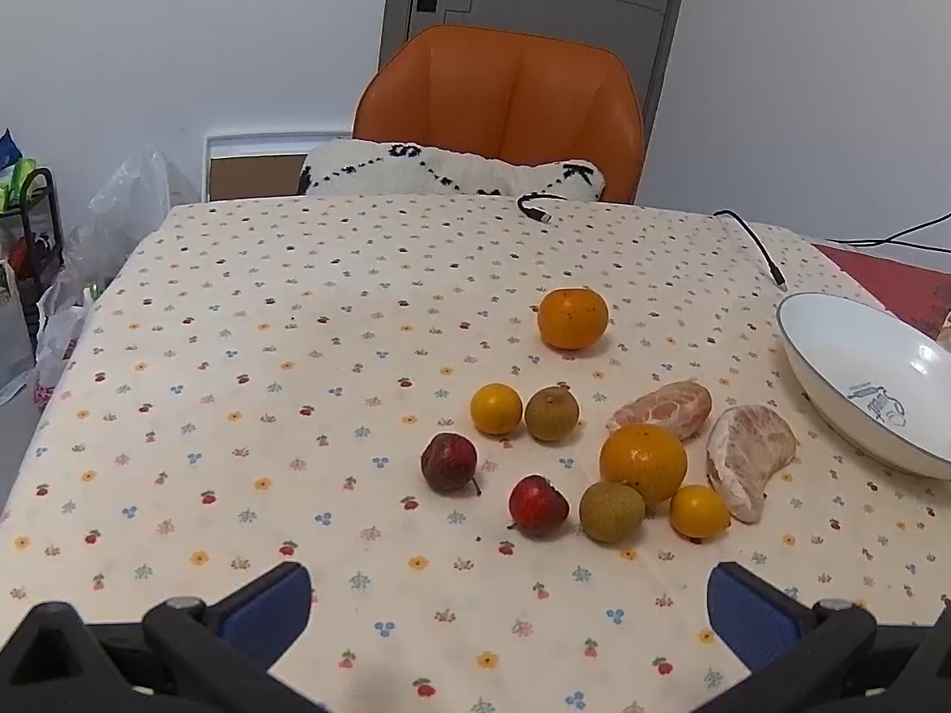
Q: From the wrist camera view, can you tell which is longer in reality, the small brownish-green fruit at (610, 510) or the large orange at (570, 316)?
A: large orange
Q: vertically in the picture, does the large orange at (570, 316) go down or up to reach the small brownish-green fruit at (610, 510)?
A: down
